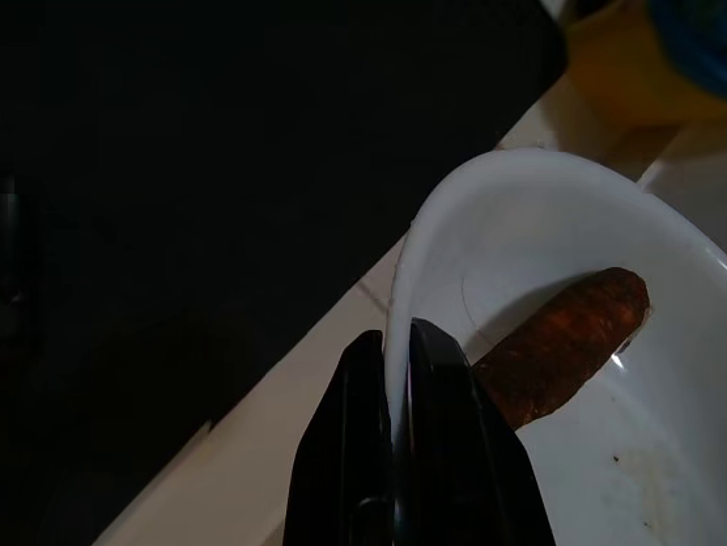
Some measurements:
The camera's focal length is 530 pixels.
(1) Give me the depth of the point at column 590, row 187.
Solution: 15.0 cm
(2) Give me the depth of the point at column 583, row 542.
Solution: 14.0 cm
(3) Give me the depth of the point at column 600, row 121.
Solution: 87.8 cm
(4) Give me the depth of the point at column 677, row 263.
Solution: 16.4 cm
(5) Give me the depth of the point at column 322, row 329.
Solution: 68.8 cm
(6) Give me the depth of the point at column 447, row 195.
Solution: 11.7 cm
